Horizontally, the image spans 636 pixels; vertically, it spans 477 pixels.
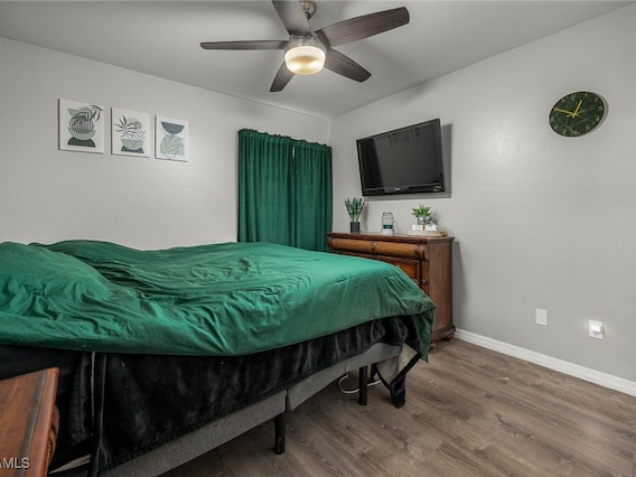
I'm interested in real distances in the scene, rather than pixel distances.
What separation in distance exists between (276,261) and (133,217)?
1.78 metres

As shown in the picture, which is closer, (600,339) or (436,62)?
(600,339)

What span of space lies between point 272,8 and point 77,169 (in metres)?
2.12

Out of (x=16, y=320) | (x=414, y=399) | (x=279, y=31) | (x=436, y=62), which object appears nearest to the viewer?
(x=16, y=320)

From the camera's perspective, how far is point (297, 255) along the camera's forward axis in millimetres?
2304

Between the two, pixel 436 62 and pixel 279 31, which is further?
pixel 436 62

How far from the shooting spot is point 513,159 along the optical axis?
267 cm

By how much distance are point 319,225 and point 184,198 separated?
1756 millimetres

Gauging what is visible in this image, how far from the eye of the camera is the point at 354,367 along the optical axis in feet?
5.64

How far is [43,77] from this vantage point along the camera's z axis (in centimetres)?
253

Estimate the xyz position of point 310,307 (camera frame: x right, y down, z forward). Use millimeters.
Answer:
(-36, 314, 1433)

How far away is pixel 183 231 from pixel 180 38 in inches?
68.3

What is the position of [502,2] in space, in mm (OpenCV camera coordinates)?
(1202, -1543, 2090)

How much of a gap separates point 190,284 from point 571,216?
8.75 feet

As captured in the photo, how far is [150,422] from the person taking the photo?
0.99 meters

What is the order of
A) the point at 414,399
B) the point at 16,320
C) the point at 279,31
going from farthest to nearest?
1. the point at 279,31
2. the point at 414,399
3. the point at 16,320

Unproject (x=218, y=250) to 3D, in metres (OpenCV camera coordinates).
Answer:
(-0.84, 0.10, 2.63)

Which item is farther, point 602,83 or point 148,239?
point 148,239

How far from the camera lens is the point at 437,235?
2.98 meters

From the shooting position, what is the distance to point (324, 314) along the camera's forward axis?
4.86 feet

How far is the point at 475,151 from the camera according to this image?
115 inches

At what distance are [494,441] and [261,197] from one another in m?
3.02

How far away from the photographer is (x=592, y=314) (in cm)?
230
